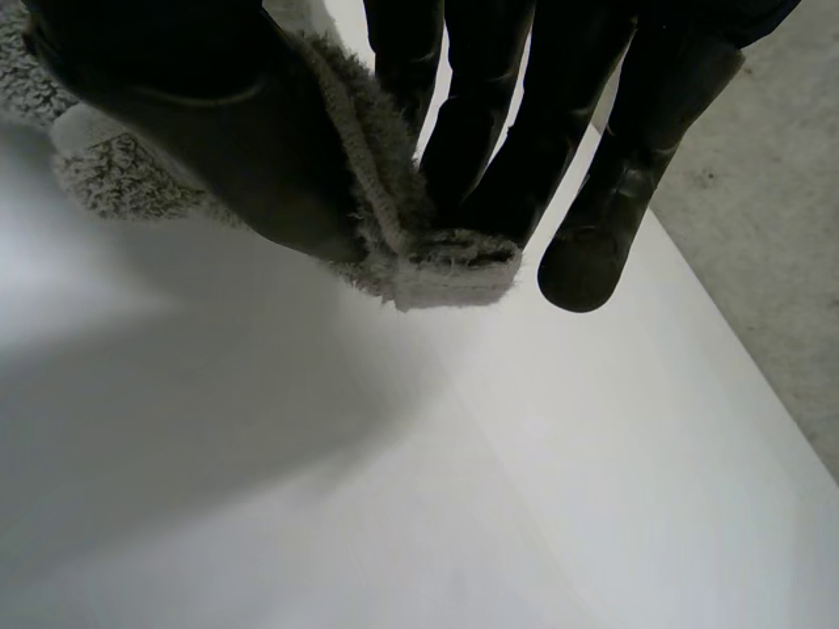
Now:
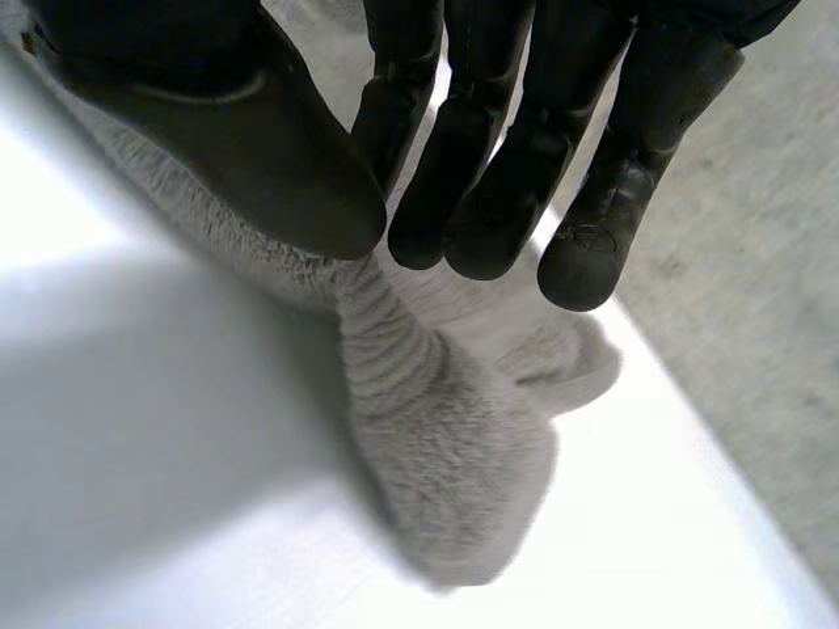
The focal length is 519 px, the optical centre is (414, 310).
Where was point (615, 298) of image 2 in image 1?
[650, 209]
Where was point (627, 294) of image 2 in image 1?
[661, 206]
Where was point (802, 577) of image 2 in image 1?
[808, 459]
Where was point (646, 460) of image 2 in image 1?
[658, 347]
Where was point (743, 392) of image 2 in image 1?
[769, 297]
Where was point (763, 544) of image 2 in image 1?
[770, 428]
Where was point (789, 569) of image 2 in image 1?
[794, 450]
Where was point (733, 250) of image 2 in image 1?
[768, 160]
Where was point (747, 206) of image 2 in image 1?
[787, 114]
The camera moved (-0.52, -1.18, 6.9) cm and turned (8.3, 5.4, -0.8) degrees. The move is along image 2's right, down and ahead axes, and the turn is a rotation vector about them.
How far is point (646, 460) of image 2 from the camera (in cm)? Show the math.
Same point in image 1: (658, 347)
Lens distortion: small
Without the rotation = (658, 347) rotated by (-8.3, -5.4, 0.8) degrees = (604, 424)
Parallax in x = 604 - 646 = -42 px
Pixels from centre = 604 - 414 = 190 px
Depth = (focal length * move right - pixels from centre * move ahead) / parallax = (519 * (-0.52) - 190 * 6.9) / (-42) = (-269.88 - 1311) / (-42) = -1580.88 / (-42) = 37.6 cm
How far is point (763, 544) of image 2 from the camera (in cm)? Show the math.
Same point in image 1: (770, 428)
Lens distortion: small
Without the rotation = (770, 428) rotated by (-8.3, -5.4, 0.8) degrees = (714, 505)
Parallax in x = 714 - 763 = -49 px
Pixels from centre = 714 - 414 = 300 px
Depth = (focal length * move right - pixels from centre * move ahead) / parallax = (519 * (-0.52) - 300 * 6.9) / (-49) = (-269.88 - 2070) / (-49) = -2339.88 / (-49) = 47.8 cm
